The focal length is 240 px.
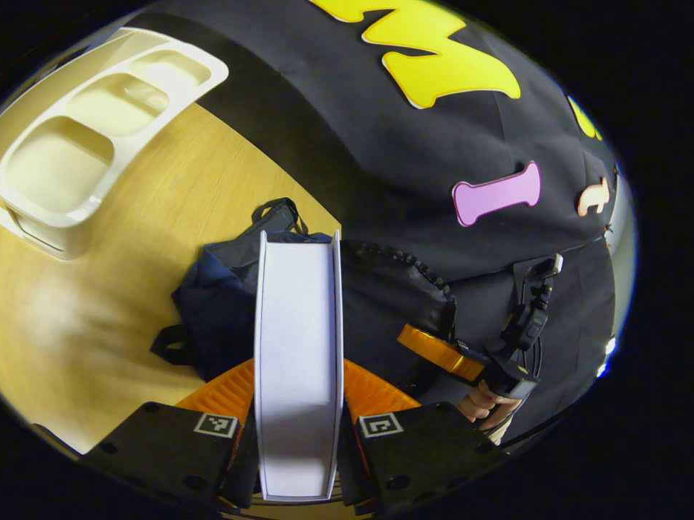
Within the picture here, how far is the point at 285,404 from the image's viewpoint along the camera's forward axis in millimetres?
83

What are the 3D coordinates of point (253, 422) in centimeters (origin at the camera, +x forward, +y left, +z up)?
(7.3, 3.7, -8.5)

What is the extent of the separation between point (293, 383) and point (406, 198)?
0.58 m

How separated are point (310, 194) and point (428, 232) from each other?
39.2cm

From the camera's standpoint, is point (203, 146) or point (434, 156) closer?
point (203, 146)

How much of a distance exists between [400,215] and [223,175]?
0.49m

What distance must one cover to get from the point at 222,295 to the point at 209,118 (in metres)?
0.40

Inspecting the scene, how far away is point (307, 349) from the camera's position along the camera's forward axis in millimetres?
98

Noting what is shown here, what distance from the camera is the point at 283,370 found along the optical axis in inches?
3.57

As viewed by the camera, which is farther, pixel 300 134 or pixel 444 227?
pixel 444 227

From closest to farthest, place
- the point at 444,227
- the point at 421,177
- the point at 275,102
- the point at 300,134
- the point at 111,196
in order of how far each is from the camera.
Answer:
the point at 111,196 → the point at 275,102 → the point at 300,134 → the point at 421,177 → the point at 444,227

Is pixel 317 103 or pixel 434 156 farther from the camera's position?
pixel 434 156

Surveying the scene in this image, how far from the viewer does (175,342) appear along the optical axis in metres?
0.24

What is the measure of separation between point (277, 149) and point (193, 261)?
1.078ft

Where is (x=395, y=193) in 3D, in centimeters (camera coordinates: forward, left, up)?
(56.5, -13.2, 19.5)

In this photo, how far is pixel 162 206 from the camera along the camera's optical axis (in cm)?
25.3

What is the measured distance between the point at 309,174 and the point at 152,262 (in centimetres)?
42.0

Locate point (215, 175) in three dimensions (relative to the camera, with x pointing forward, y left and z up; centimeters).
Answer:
(34.6, 23.7, 18.4)

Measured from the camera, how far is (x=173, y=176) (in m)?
0.27

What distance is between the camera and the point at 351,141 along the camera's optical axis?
0.41 meters

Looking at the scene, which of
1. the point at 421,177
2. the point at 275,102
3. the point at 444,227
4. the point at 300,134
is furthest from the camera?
the point at 444,227

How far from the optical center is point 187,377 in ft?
0.80

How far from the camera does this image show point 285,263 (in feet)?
0.37
